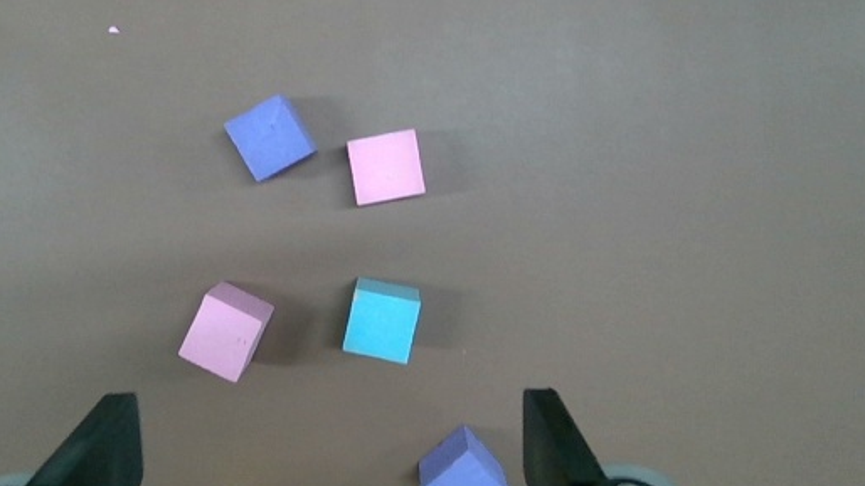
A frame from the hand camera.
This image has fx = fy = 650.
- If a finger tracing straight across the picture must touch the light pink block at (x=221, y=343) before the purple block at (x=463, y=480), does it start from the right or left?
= left
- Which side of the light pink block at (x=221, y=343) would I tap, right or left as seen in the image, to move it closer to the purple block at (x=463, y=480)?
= left
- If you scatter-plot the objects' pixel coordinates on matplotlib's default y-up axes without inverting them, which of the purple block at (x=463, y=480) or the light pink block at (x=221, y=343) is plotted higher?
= the purple block
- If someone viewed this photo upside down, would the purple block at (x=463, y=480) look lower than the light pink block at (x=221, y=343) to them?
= no
